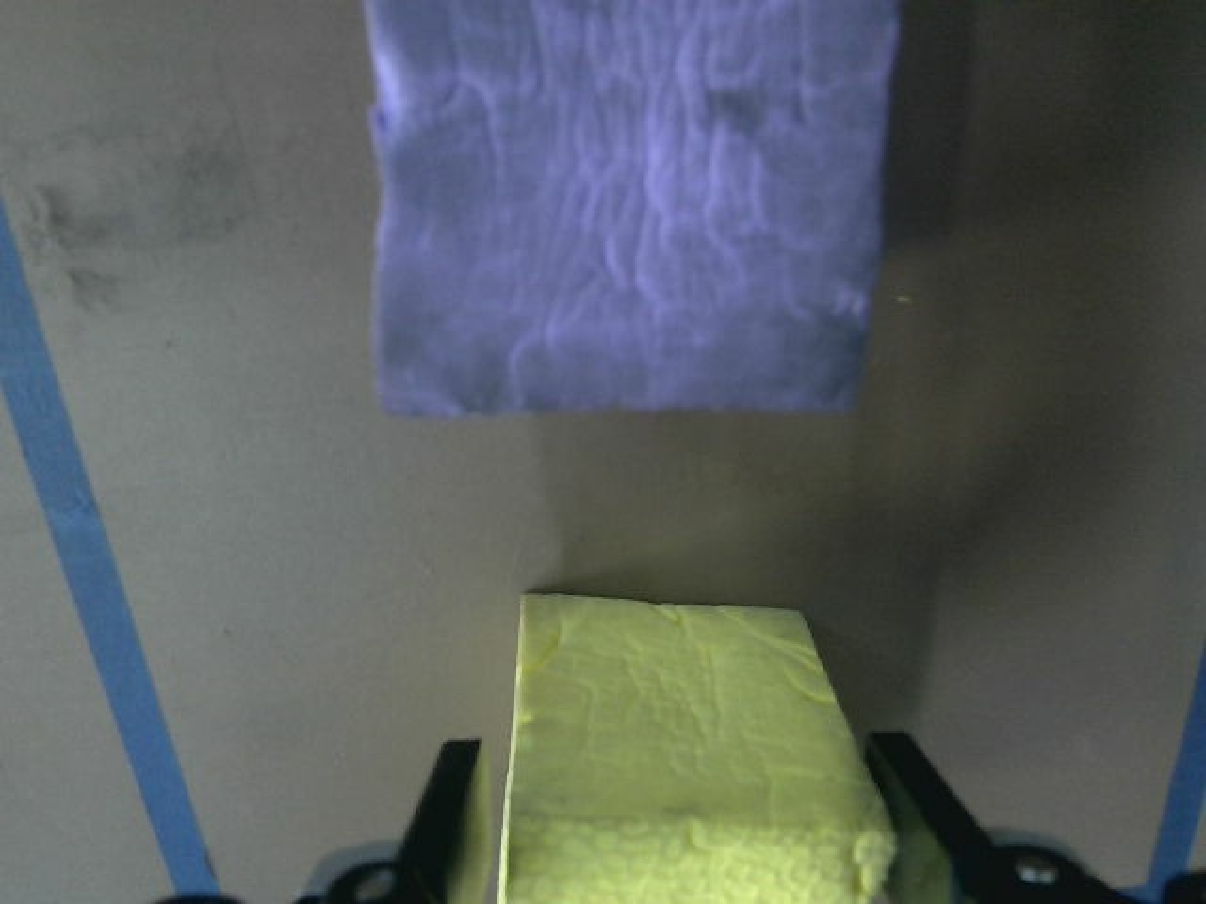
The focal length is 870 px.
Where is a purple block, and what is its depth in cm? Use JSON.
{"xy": [630, 198], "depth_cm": 9.4}
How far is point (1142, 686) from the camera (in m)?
0.201
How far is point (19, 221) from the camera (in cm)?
14.6
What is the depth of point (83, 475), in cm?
16.4
